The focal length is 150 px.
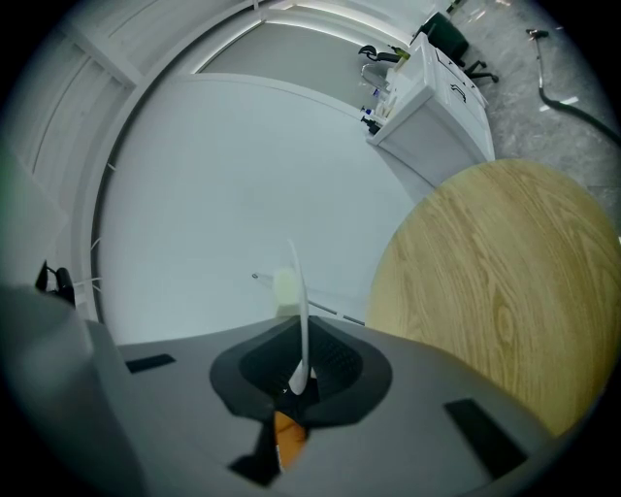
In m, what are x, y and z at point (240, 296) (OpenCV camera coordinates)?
(-0.405, 0.289, 0.778)

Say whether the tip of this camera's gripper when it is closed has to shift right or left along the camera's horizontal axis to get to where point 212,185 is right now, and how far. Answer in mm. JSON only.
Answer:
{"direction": "left", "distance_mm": 536}

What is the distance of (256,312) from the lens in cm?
79.6

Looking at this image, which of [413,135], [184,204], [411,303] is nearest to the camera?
[411,303]

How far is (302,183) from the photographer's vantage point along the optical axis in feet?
2.473

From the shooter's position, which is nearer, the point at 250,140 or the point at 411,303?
the point at 411,303

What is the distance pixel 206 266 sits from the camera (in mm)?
739

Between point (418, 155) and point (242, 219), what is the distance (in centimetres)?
109.3

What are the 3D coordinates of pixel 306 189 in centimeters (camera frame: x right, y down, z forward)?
(-2.1, -30.8, 76.0)

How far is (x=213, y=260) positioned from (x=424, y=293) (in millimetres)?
930

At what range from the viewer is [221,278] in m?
0.756

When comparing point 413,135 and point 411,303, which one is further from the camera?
point 413,135

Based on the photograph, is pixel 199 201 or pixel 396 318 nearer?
pixel 396 318

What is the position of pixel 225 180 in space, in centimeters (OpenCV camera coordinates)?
(-46.6, -36.8, 70.3)

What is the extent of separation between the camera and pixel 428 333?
22.2 cm

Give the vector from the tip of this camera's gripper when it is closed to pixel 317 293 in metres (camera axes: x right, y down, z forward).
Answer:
(0.052, 0.220, 0.720)

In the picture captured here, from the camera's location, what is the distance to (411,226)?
1.255 ft

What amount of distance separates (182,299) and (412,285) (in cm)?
117.9

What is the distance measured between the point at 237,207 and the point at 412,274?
0.820m

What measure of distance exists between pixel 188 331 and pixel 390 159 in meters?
1.785

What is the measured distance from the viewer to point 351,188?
2.581ft

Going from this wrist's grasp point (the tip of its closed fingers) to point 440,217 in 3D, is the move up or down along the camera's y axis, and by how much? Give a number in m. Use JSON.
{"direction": "up", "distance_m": 0.124}

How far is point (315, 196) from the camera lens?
770 mm

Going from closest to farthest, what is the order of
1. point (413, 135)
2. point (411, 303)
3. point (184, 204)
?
point (411, 303) → point (413, 135) → point (184, 204)

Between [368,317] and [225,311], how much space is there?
80.0 cm

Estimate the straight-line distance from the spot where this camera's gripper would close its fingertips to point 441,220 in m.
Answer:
0.386

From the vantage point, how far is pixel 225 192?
712 mm
